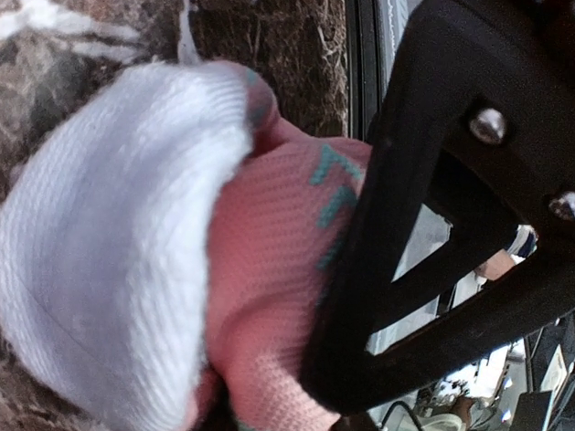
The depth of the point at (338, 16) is 13.2 centimetres.
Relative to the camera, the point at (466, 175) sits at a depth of 9.5 centimetres.
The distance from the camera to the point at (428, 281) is 9.8 centimetres.
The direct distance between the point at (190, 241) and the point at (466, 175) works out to 9.1 centimetres.
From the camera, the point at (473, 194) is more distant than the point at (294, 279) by 3.7 centimetres.
